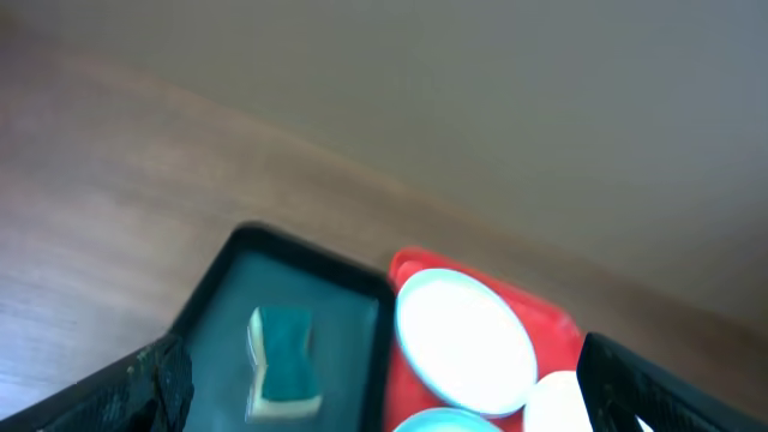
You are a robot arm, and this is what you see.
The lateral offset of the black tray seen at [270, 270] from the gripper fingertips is 126 millimeters to the left.
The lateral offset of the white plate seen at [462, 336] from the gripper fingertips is 93 millimeters to the right.
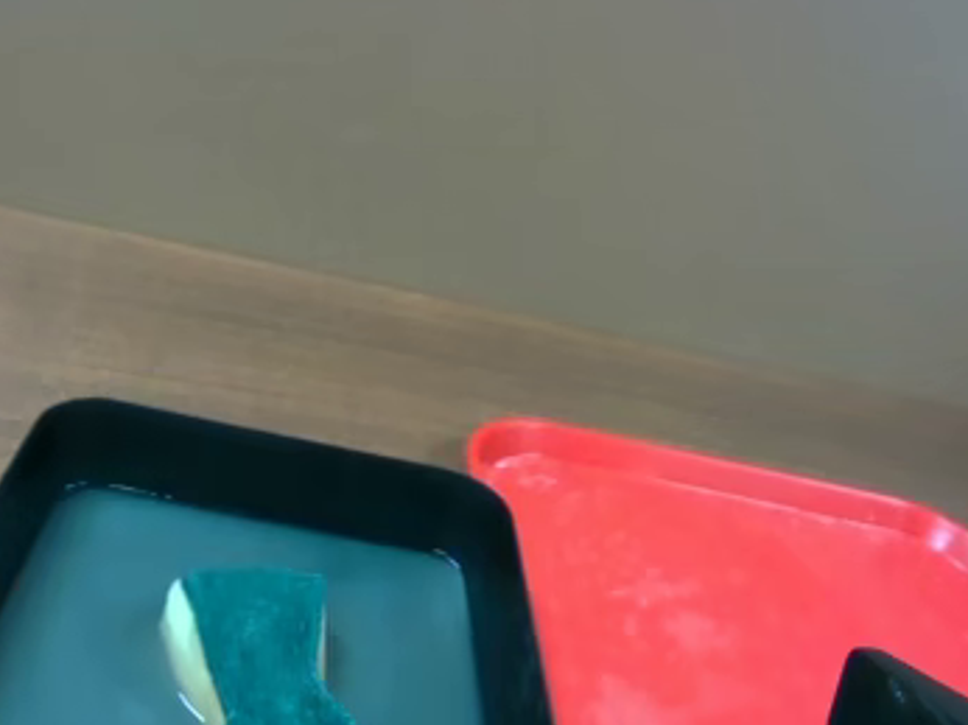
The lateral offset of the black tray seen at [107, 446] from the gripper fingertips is 109 millimeters to the left.
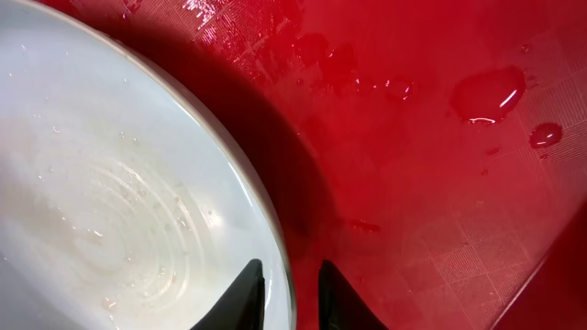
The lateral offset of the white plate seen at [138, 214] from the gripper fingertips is 60 millimeters to the left.
